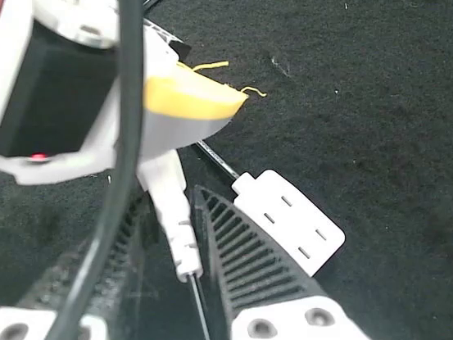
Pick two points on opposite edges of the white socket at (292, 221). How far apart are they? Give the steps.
Actual size ≈ 5.6 cm
Edges: (242, 173), (329, 257)
Size in the image = √((329 − 242)² + (257 − 173)²) = 121 px
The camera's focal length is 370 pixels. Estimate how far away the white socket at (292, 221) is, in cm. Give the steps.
Distance = focal length × actual size / size in the image = 370 × 5.6 / 121 = 17.1 cm
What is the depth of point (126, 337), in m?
0.08
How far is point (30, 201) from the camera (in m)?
0.20
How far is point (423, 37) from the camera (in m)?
0.23
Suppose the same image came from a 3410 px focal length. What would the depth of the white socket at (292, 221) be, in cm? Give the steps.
Distance = focal length × actual size / size in the image = 3410 × 5.6 / 121 = 157.8 cm
